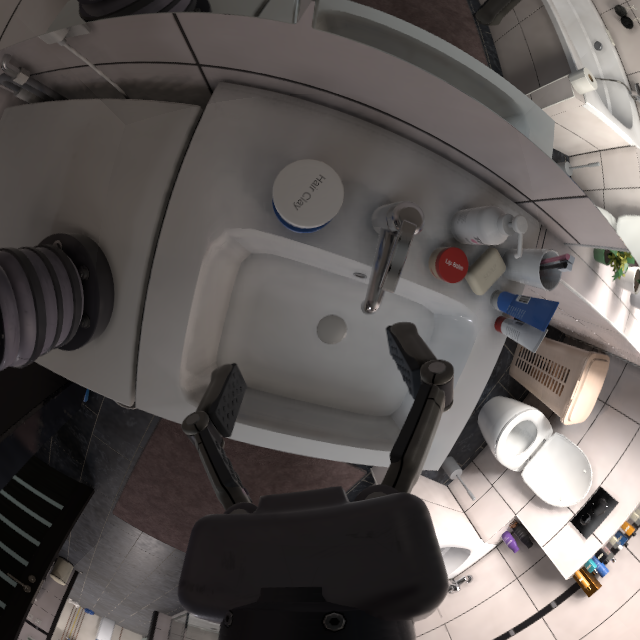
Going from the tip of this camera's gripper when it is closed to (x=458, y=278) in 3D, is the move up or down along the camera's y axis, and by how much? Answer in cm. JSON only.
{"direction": "up", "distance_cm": 8.6}

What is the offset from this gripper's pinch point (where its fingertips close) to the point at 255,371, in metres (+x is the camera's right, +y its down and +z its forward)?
(-0.124, 0.080, 0.427)

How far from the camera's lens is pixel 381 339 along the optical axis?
57.4 centimetres

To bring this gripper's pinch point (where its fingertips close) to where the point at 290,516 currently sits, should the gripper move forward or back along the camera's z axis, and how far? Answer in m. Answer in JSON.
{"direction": "back", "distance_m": 0.078}

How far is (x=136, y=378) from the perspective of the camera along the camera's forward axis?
461mm

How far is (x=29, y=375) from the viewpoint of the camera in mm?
744

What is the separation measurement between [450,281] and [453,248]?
0.05 meters

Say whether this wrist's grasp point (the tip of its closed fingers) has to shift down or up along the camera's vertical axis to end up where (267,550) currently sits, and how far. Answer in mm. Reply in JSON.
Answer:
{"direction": "down", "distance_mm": 23}

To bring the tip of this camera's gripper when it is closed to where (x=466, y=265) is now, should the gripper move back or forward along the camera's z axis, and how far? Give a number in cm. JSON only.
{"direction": "forward", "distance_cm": 27.6}

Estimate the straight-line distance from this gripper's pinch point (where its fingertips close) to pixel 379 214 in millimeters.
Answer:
306

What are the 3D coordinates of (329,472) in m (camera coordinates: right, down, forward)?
(0.057, 0.912, 1.558)

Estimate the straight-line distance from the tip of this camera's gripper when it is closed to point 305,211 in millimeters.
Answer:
217

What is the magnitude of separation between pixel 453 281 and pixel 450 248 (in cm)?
5.1

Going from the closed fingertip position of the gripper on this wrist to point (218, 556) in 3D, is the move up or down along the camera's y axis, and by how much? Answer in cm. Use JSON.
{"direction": "down", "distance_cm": 2.6}

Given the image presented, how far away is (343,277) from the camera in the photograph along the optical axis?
1.690 ft

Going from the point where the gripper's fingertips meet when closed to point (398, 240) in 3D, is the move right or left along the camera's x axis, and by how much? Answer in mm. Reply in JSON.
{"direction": "right", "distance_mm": 96}

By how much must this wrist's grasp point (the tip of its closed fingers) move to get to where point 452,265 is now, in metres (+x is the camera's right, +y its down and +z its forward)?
(0.205, -0.104, 0.273)

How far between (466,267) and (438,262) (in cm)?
5.2

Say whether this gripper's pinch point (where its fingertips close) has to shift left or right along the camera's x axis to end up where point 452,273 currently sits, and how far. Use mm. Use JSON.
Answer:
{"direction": "right", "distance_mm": 205}

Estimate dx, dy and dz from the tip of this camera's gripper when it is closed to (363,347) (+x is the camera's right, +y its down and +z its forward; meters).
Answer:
(0.091, 0.034, 0.445)
